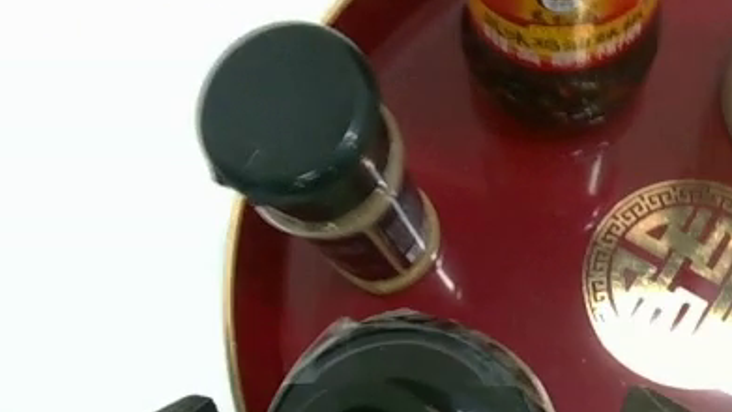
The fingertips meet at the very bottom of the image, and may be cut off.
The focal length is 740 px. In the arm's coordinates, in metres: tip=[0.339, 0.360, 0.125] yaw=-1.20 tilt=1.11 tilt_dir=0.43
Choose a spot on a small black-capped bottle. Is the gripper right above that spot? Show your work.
Small black-capped bottle: pixel (296, 128)
Where the gripper would land: (418, 409)
Error right in the picture ≈ -0.023 m
Error up in the picture ≈ 0.056 m
Picture right, in the arm's axes = (cos(yaw), sin(yaw)) = (cos(-1.20), sin(-1.20)) = (0.362, -0.932)
Picture up, in the arm's axes = (-sin(yaw), cos(yaw)) = (0.932, 0.362)
Move = error right * picture right + error up * picture up = -0.023 * (0.362, -0.932) + 0.056 * (0.932, 0.362) = (0.044, 0.042) m
New position = tip + move = (0.339, 0.360) + (0.044, 0.042) = (0.383, 0.402) m
Length of the move = sqrt(0.044^2 + 0.042^2) = 0.061 m
Lined up (within 0.02 m)? 0.061 >= 0.02, so no
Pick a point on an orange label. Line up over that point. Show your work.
Orange label: pixel (558, 12)
Where the gripper would land: (418, 409)
Error right in the picture ≈ 0.034 m
Error up in the picture ≈ 0.101 m
Picture right, in the arm's axes = (cos(yaw), sin(yaw)) = (cos(-1.20), sin(-1.20)) = (0.362, -0.932)
Picture up, in the arm's axes = (-sin(yaw), cos(yaw)) = (0.932, 0.362)
Move = error right * picture right + error up * picture up = 0.034 * (0.362, -0.932) + 0.101 * (0.932, 0.362) = (0.106, 0.005) m
New position = tip + move = (0.339, 0.360) + (0.106, 0.005) = (0.445, 0.365) m
Length of the move = sqrt(0.106^2 + 0.005^2) = 0.106 m
Already lined up (within 0.02 m)? 0.106 >= 0.02, so no
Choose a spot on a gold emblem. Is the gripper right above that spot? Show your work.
Gold emblem: pixel (691, 283)
Where the gripper would land: (418, 409)
Error right in the picture ≈ 0.076 m
Error up in the picture ≈ 0.048 m
Picture right, in the arm's axes = (cos(yaw), sin(yaw)) = (cos(-1.20), sin(-1.20)) = (0.362, -0.932)
Picture up, in the arm's axes = (-sin(yaw), cos(yaw)) = (0.932, 0.362)
Move = error right * picture right + error up * picture up = 0.076 * (0.362, -0.932) + 0.048 * (0.932, 0.362) = (0.072, -0.053) m
New position = tip + move = (0.339, 0.360) + (0.072, -0.053) = (0.411, 0.307) m
Length of the move = sqrt(0.072^2 + (-0.053)^2) = 0.089 m
Lined up (within 0.02 m)? 0.089 >= 0.02, so no
